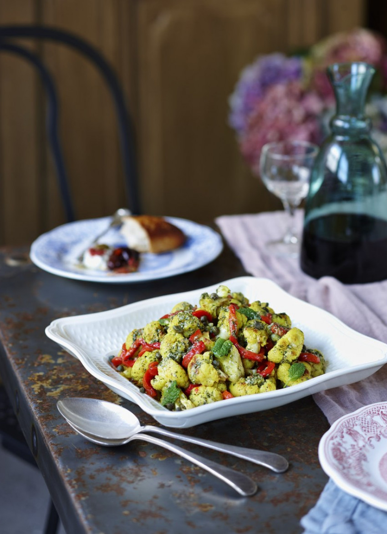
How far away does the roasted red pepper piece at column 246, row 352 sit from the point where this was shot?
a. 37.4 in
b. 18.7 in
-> a. 37.4 in
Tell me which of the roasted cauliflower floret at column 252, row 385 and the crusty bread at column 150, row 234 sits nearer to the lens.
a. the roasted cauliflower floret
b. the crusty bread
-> a. the roasted cauliflower floret
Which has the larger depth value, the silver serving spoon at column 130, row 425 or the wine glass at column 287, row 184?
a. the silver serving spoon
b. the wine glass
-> b. the wine glass
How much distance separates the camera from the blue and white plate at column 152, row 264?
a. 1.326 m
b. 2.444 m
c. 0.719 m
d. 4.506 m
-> a. 1.326 m
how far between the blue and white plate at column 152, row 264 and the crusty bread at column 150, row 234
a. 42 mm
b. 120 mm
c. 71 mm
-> a. 42 mm
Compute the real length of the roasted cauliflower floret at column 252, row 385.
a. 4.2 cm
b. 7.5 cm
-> a. 4.2 cm
